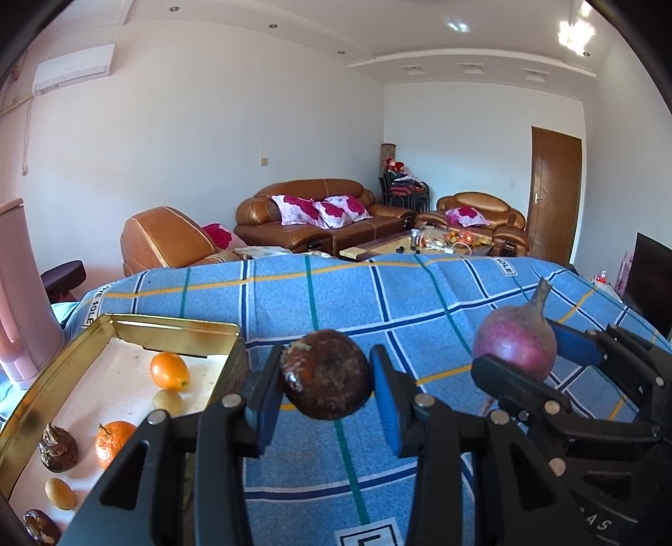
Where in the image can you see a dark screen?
(653, 273)

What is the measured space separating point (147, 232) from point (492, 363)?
130.1 centimetres

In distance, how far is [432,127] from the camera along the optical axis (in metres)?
3.355

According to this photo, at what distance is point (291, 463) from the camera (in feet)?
0.477

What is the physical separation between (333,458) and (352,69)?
14.761 feet

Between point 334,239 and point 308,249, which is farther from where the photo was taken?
point 334,239

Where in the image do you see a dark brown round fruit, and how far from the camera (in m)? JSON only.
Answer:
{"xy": [326, 380], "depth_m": 0.096}

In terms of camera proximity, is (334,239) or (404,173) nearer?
(334,239)

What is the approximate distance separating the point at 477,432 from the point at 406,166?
4.557 meters

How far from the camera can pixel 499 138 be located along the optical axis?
276.2 centimetres

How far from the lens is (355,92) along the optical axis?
3135 millimetres

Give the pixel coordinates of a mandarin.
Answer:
[114, 441]

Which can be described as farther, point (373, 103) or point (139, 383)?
point (373, 103)

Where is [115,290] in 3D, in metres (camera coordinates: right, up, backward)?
(-0.294, -0.004, -0.264)

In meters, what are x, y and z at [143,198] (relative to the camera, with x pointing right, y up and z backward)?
(-1.623, 0.779, -1.715)

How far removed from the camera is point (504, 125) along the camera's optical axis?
2625 mm

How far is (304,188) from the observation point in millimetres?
2752

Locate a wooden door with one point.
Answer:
[555, 193]

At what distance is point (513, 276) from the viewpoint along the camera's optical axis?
326mm

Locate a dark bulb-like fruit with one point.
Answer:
(58,450)

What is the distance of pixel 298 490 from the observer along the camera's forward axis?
0.414 feet

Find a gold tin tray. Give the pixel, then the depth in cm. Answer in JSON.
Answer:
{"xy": [168, 326], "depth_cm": 22.5}

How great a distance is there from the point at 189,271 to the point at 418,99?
467.9 cm
